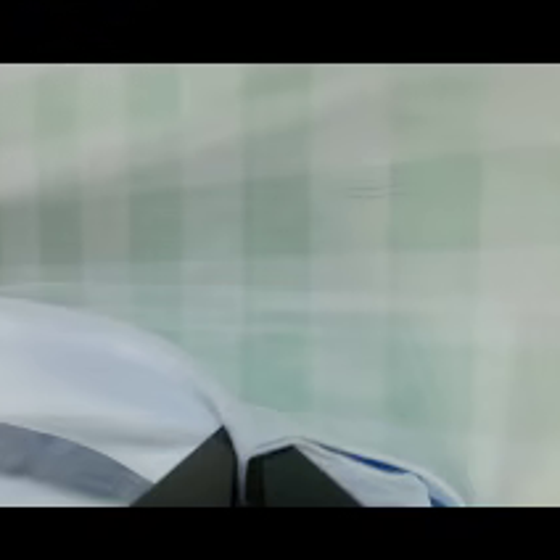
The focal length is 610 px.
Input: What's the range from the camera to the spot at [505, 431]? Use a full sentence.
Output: Along the camera's viewing axis, the spot at [505, 431] is 26.4 cm out.
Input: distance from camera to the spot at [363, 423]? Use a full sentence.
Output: From the viewpoint of this photo, the spot at [363, 423] is 29.4 cm away.
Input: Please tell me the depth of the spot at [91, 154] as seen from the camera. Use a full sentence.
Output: Looking through the camera, the spot at [91, 154] is about 37.0 cm away.
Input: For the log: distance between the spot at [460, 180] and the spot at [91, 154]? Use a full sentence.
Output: From the spot at [460, 180] to the spot at [91, 154] it is 22.1 cm.
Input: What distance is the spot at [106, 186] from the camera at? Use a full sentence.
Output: The camera is separated from the spot at [106, 186] by 36.3 cm.
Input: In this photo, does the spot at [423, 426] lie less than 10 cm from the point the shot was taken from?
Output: No.
